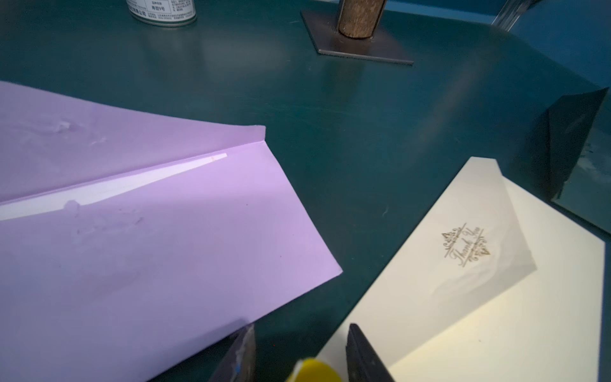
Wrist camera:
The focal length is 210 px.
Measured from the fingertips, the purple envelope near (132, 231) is 0.10 m away.
